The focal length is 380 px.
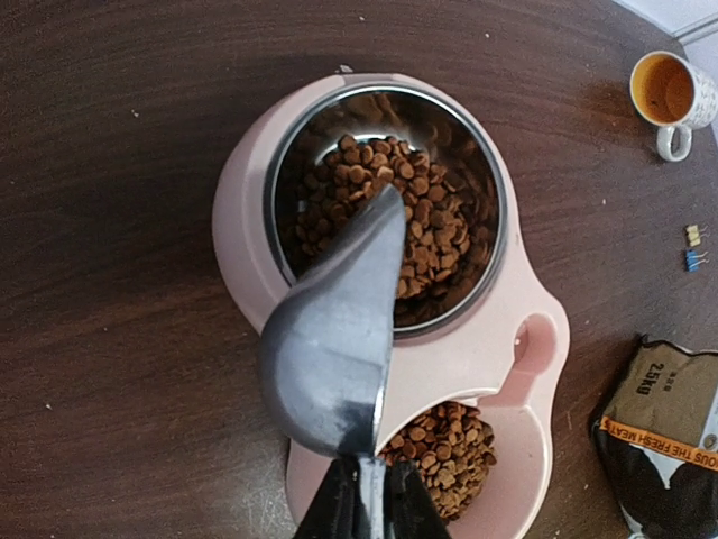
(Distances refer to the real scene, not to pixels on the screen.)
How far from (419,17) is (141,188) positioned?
0.223 meters

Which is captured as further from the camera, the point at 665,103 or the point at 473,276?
the point at 665,103

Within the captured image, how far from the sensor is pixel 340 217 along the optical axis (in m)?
0.177

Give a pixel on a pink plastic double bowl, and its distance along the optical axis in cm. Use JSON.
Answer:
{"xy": [241, 225], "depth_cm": 13.9}

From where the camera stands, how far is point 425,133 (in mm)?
187

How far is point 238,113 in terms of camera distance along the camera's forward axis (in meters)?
0.186

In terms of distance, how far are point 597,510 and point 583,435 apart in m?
0.111

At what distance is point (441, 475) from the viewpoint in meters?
0.181

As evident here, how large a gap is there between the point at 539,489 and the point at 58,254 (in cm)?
30.2

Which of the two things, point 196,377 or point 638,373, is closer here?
point 196,377

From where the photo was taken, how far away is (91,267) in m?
0.156

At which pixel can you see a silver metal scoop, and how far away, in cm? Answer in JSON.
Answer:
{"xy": [337, 337], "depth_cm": 9.6}

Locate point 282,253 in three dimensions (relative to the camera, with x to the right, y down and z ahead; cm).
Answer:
(-3.4, -1.1, 14.5)

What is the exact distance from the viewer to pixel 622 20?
0.363m

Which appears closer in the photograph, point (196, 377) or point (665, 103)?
point (196, 377)

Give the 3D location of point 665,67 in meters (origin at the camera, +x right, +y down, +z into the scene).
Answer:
(0.343, -0.245, 0.295)

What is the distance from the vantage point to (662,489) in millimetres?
207

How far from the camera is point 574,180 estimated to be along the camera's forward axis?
0.922 feet

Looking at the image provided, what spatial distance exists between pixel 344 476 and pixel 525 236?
0.225 metres
